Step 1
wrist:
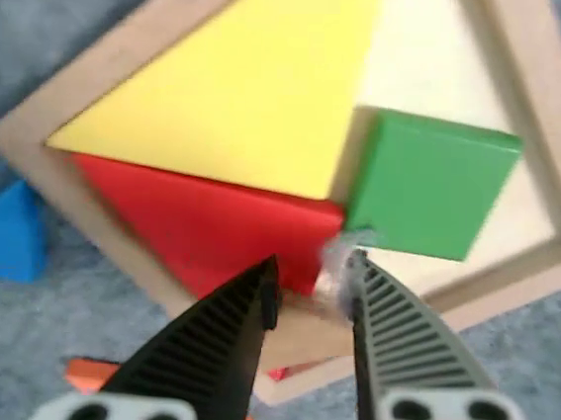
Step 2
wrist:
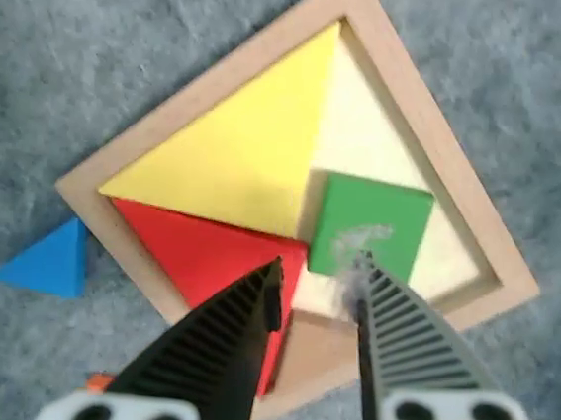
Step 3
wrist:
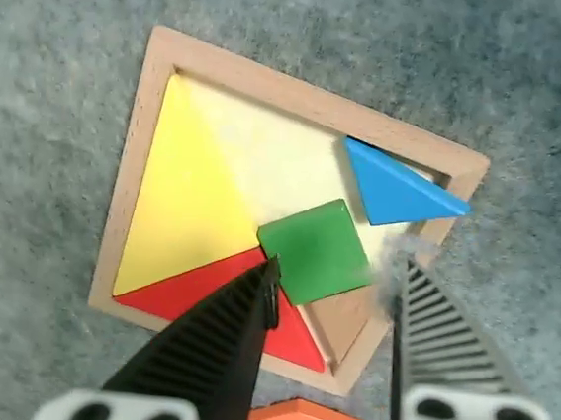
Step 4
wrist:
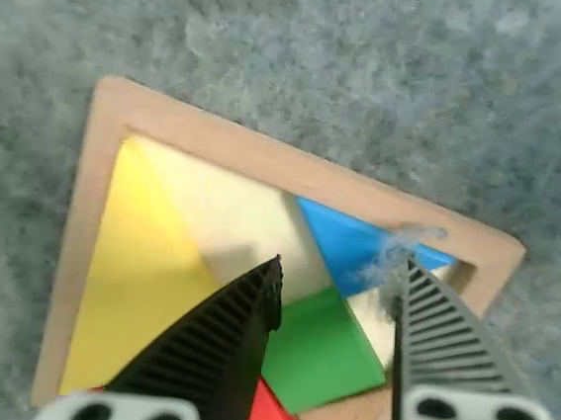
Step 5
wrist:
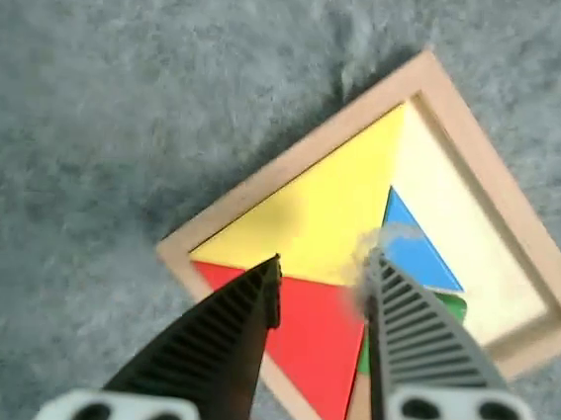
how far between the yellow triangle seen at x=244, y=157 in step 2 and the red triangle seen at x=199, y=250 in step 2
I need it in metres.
0.038 meters or so.
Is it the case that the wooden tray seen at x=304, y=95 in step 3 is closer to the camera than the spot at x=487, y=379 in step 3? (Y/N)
N.
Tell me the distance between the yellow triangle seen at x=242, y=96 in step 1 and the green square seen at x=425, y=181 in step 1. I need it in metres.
~0.049 meters
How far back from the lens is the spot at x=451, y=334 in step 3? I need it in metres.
0.090 meters, roughly.
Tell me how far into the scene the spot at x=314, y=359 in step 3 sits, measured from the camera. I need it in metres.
The spot at x=314, y=359 in step 3 sits about 0.194 meters away.
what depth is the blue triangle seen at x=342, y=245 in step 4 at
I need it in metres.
0.125 meters.
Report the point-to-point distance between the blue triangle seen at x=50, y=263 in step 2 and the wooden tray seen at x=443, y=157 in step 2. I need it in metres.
Estimated: 0.142 meters.
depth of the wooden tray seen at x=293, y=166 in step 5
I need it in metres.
Roughly 0.158 meters from the viewpoint.
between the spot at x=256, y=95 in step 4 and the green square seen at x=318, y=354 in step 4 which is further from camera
The green square seen at x=318, y=354 in step 4, I'd say.
